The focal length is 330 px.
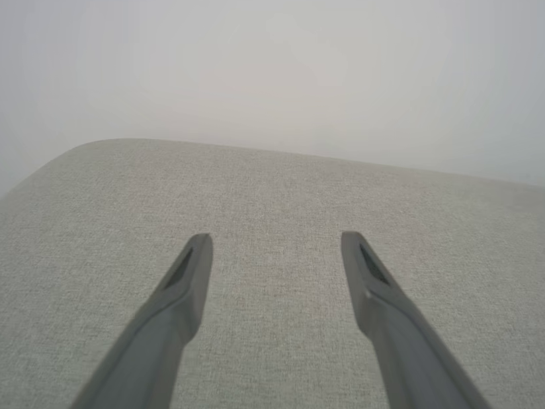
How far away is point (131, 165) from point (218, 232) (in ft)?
0.618

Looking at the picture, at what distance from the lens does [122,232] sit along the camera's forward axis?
30.6 cm

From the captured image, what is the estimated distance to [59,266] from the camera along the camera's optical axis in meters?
0.268

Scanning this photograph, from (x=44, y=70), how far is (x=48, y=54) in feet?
0.107

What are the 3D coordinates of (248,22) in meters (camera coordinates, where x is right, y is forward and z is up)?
(-0.041, 0.534, 0.311)

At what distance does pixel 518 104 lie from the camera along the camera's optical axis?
0.616 metres

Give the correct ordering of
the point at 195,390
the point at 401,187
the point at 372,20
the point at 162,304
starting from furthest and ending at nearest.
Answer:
the point at 372,20 > the point at 401,187 > the point at 195,390 > the point at 162,304

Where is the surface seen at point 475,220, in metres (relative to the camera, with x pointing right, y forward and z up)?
(0.232, 0.363, -0.018)

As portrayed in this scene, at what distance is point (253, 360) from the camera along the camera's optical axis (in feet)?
0.712

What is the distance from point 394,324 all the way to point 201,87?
599 mm

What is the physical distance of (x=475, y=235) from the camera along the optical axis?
337 mm

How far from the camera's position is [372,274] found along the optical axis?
86 mm

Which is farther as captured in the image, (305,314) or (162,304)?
(305,314)

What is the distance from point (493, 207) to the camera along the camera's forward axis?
0.392 m

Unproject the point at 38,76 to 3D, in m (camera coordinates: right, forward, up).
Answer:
(-0.436, 0.588, 0.238)

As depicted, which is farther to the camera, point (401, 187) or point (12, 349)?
point (401, 187)

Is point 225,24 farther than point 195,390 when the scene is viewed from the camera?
Yes

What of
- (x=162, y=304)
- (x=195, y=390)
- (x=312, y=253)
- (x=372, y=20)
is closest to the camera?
(x=162, y=304)

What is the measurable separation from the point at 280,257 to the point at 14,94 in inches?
25.50

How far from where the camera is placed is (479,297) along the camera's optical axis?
0.885 ft

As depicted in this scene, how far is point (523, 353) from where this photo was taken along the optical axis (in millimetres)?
235

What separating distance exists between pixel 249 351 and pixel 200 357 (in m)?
0.032

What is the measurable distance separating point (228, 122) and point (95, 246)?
0.400 metres
